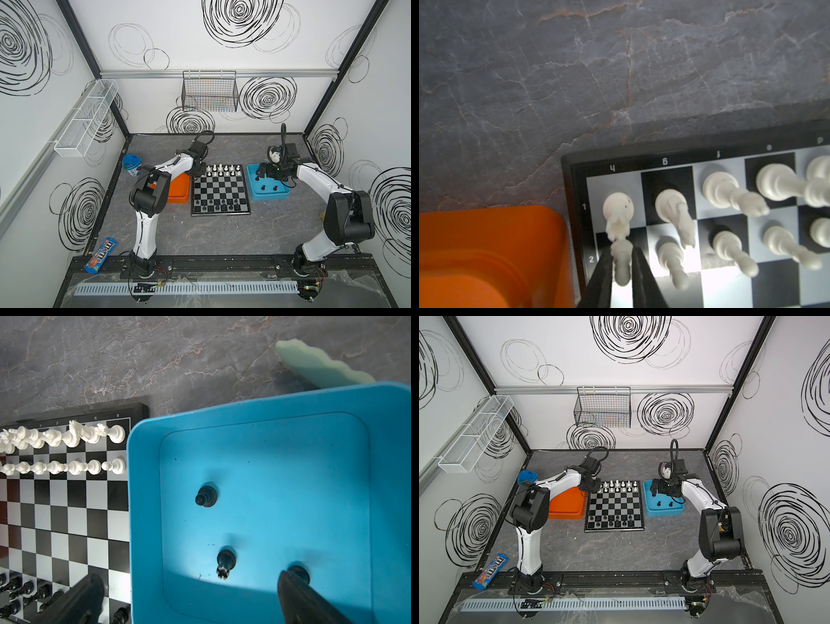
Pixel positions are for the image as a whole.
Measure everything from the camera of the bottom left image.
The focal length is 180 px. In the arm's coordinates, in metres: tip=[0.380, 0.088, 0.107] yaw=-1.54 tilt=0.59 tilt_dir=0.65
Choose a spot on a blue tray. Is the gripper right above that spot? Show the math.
Blue tray: at (399, 484)
Where the gripper would land: (221, 531)
Offset right in the image ≈ 0.113 m
Offset up in the image ≈ 0.047 m
Image right, in the arm's axes = (cos(yaw), sin(yaw)) = (cos(-1.54), sin(-1.54)) = (0.031, -1.000)
Image up, in the arm's axes = (-sin(yaw), cos(yaw)) = (1.000, 0.031)
Move = offset right × image right + offset up × image up = 0.113 × (0.031, -1.000) + 0.047 × (1.000, 0.031) = (0.051, -0.112) m
Target = tip + move = (0.380, 0.088) + (0.051, -0.112) = (0.431, -0.024) m
Length of the move = √(0.051² + (-0.112)²) = 0.123 m
Lined up (within 0.02 m)? 0.123 ≥ 0.02, so no
